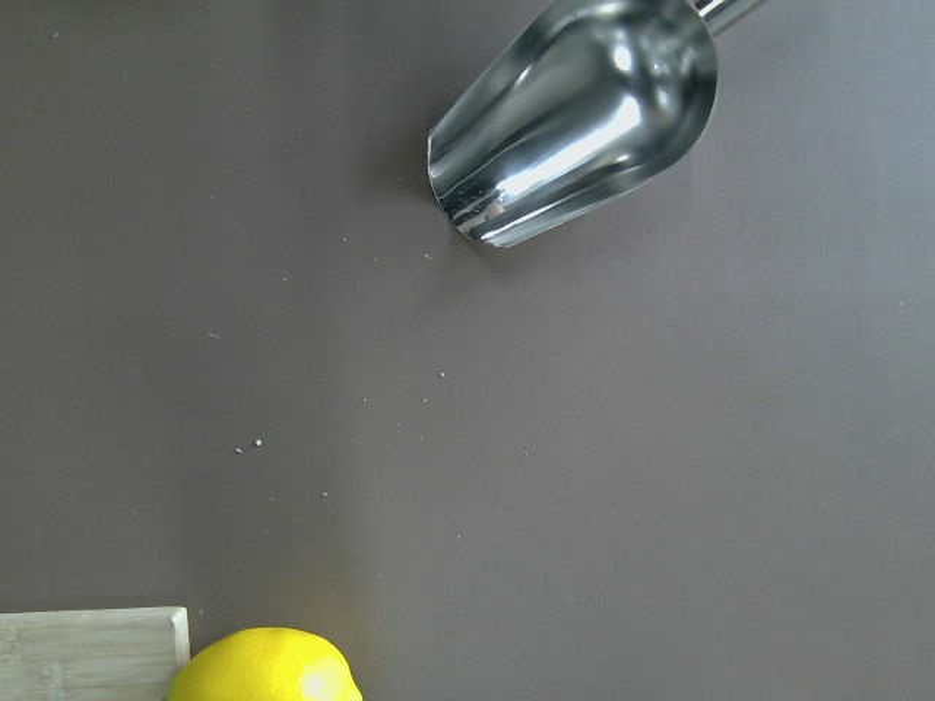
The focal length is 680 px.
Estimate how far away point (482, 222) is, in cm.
34.9
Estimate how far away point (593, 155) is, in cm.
33.4
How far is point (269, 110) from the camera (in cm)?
35.6
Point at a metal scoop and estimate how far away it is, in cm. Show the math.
Position in the image: (599, 95)
Edge pixels: (525, 29), (664, 169)
Size in pixels = √((664 - 525)² + (169 - 29)²) = 197 px
Actual size ≈ 9.5 cm
Depth = focal length × actual size / size in pixels = 680 × 9.5 / 197 = 32.8 cm
